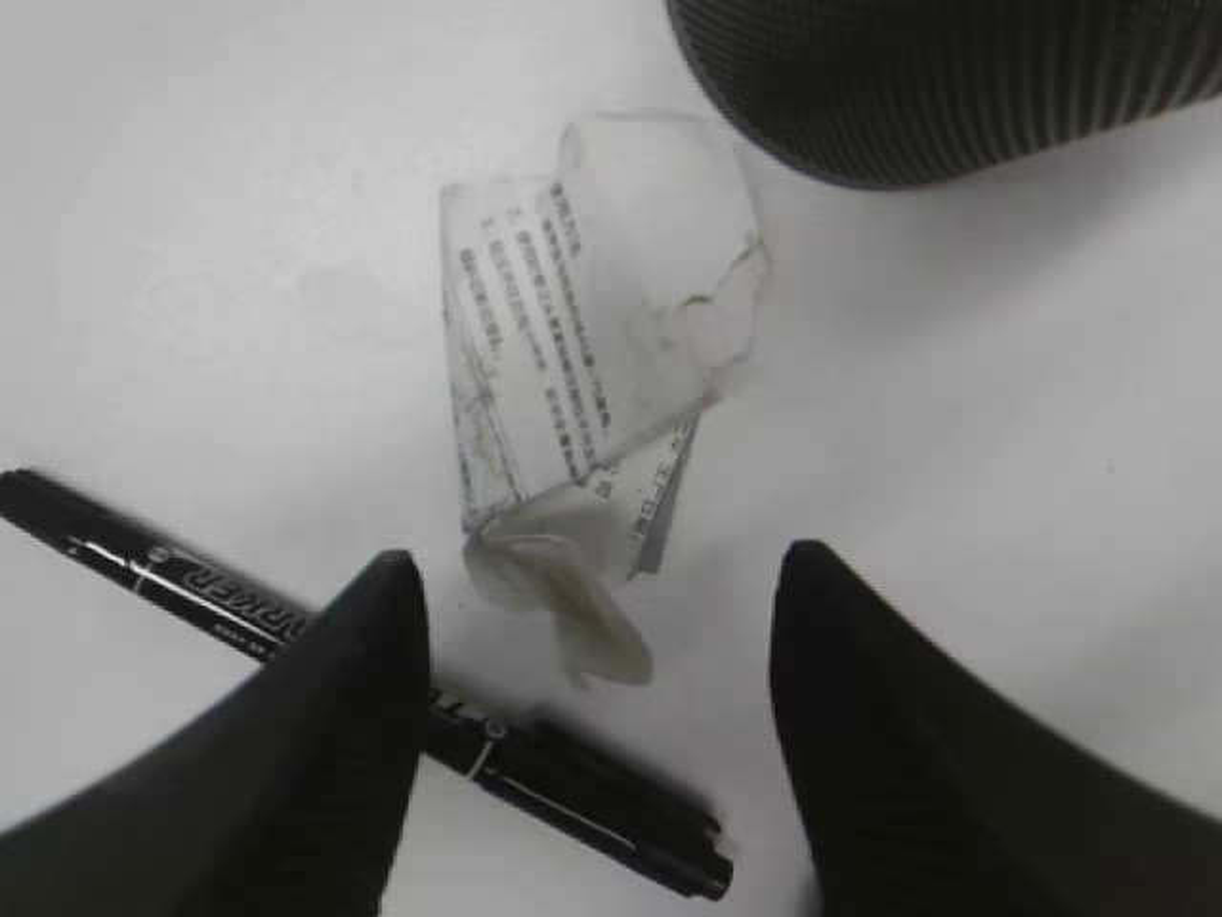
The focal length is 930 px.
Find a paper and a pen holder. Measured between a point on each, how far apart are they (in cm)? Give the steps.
Paper: at (579, 402), depth: about 13.9 cm
Pen holder: at (871, 94), depth: about 12.0 cm
Gap across the image: about 5.4 cm
Depth gap = 13.9 - 12.0 = 1.9 cm
Straight-line distance = sqrt(gap across the image^2 + depth gap^2) = sqrt(5.4^2 + 1.9^2) = 5.7 cm
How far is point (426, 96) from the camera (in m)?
0.15
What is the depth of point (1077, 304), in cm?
16.4
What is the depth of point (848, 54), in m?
0.12
